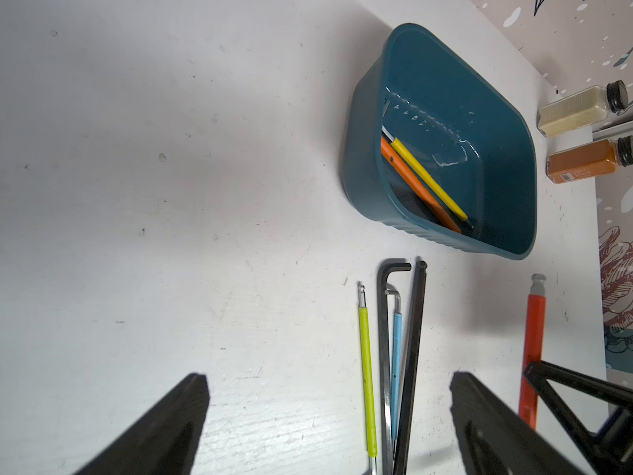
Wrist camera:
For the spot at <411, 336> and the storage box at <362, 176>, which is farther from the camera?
the spot at <411, 336>
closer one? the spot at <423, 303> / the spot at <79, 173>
the spot at <79, 173>
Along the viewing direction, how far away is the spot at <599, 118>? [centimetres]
40.6 centimetres
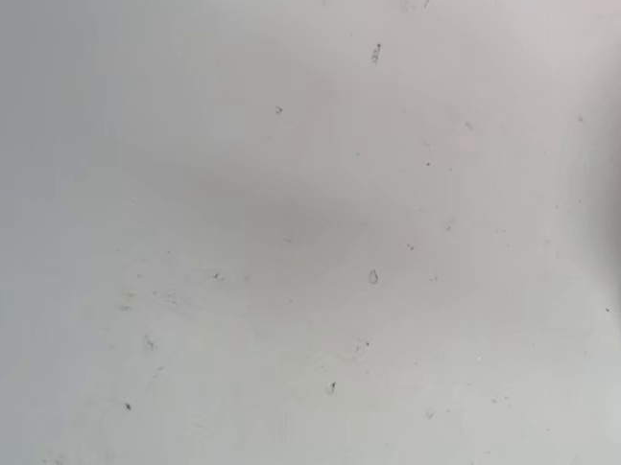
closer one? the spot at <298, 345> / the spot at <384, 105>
the spot at <298, 345>
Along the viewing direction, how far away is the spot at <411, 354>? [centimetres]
28.4 centimetres
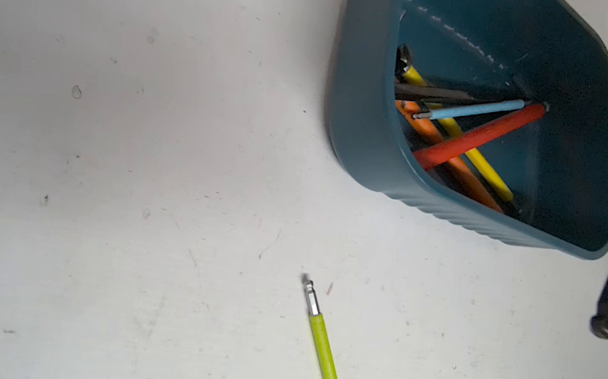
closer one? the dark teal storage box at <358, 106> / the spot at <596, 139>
the dark teal storage box at <358, 106>
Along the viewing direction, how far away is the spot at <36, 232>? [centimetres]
17.8 centimetres
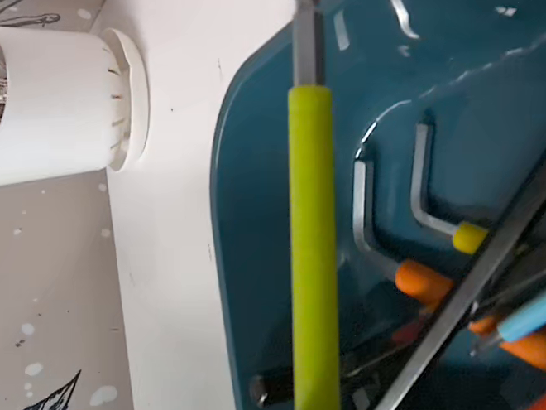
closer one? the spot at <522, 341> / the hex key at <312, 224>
the hex key at <312, 224>
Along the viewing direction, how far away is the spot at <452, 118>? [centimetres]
18.6 centimetres
